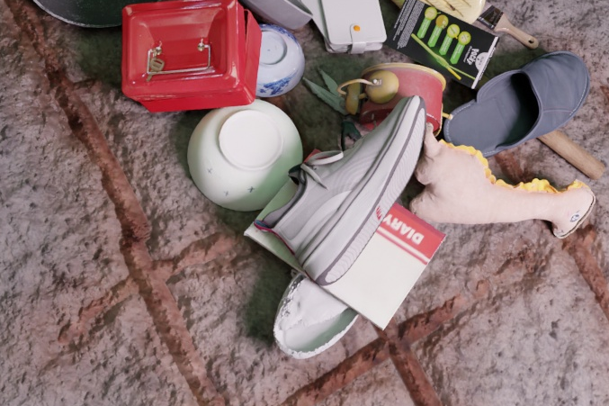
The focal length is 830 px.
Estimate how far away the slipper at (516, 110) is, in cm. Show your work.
Edges: (442, 138), (588, 72)
Real size across the line of sight ≈ 22.9 cm
Size in pixels = √((588 − 442)² + (138 − 72)²) = 160 px
Depth = focal length × real size / size in pixels = 830 × 22.9 / 160 = 118.8 cm
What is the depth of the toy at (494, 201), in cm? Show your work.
Edges: (418, 161), (583, 223)
Real size across the line of sight ≈ 24.2 cm
Size in pixels = √((583 − 418)² + (223 − 161)²) = 176 px
Depth = focal length × real size / size in pixels = 830 × 24.2 / 176 = 114.1 cm
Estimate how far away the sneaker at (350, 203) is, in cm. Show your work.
Edges: (417, 96), (301, 268)
Real size across the line of sight ≈ 25.7 cm
Size in pixels = √((417 − 301)² + (268 − 96)²) = 207 px
Depth = focal length × real size / size in pixels = 830 × 25.7 / 207 = 103.0 cm
